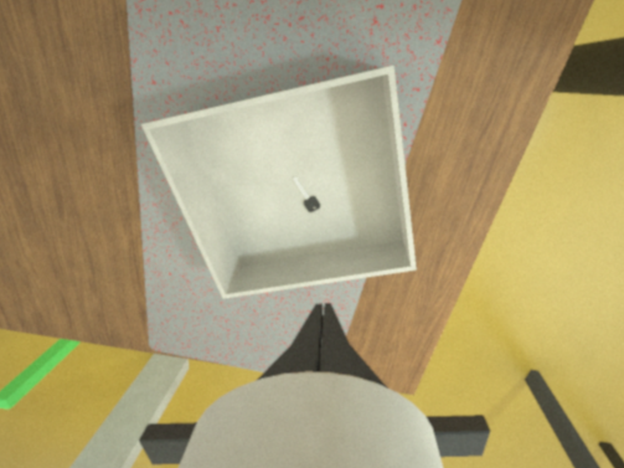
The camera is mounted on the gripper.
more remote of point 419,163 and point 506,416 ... Point 506,416.
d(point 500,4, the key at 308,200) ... 29 cm.
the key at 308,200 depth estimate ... 41 cm.
